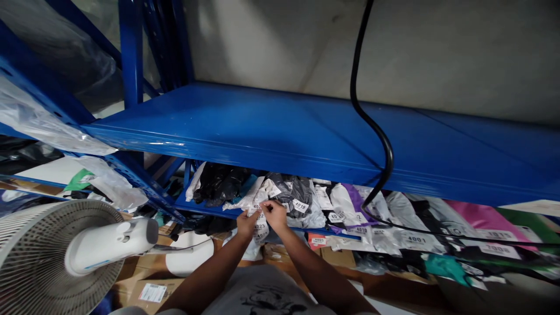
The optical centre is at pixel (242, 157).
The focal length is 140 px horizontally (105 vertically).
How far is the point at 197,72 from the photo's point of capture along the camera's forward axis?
451mm

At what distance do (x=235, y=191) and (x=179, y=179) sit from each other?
67.9cm

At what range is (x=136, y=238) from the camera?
340 millimetres

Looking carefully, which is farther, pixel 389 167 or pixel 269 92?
pixel 269 92

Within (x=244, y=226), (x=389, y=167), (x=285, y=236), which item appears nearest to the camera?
(x=389, y=167)

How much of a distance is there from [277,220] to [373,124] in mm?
398

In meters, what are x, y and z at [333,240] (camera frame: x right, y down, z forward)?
(0.462, 0.561, 0.700)

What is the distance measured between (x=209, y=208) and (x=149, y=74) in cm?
63.2

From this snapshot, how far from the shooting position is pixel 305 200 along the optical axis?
49.8cm

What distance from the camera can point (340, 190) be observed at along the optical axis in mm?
527

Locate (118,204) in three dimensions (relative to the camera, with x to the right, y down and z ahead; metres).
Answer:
(-0.402, 0.206, 0.449)

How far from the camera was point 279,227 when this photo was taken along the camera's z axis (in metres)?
0.407

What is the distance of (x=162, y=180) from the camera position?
1.629 ft

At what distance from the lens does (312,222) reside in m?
0.463

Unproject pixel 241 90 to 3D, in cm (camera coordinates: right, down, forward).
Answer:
(-0.1, -28.2, 44.1)

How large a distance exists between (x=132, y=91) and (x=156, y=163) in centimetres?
34.6

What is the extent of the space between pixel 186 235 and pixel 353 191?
132.6 centimetres

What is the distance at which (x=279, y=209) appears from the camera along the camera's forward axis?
443mm

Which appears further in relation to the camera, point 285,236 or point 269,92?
point 269,92

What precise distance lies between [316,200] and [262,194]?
8.06 inches

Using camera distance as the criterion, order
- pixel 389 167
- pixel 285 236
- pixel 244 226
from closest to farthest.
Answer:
pixel 389 167 → pixel 285 236 → pixel 244 226

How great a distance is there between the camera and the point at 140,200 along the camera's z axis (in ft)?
1.737
